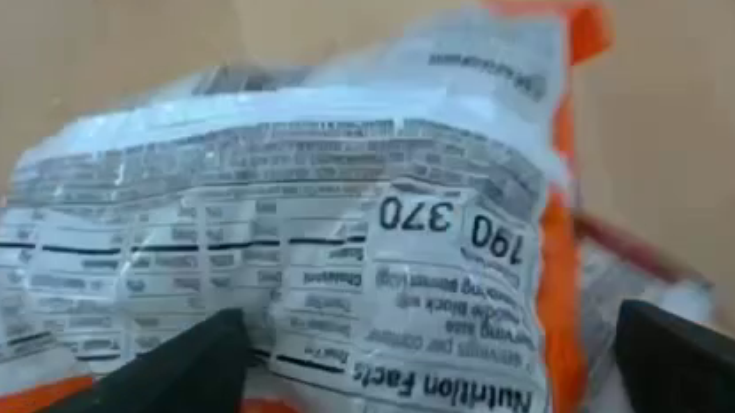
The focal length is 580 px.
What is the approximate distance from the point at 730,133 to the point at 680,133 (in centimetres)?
1.2

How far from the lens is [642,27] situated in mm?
160

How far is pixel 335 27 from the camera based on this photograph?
180 millimetres

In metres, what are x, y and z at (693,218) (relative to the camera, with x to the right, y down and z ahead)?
(0.083, 0.003, 0.145)

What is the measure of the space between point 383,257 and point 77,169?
66mm

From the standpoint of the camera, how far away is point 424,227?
92 mm

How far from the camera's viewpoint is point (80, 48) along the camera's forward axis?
19.9 centimetres

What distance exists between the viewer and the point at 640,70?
157 mm

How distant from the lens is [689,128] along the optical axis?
0.151 metres

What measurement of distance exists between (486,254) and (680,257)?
0.080 metres

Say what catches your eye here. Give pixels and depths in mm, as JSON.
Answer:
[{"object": "orange-and-white packet", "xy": [323, 261], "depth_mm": 96}]

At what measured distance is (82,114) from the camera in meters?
0.190

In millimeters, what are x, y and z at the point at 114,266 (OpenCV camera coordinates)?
(-47, 11, 106)

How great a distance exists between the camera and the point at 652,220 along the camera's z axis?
14.7 centimetres

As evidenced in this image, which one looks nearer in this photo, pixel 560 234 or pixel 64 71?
pixel 560 234

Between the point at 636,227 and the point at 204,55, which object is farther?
the point at 204,55

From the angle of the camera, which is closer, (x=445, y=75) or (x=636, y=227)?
(x=445, y=75)

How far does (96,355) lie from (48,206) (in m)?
0.032
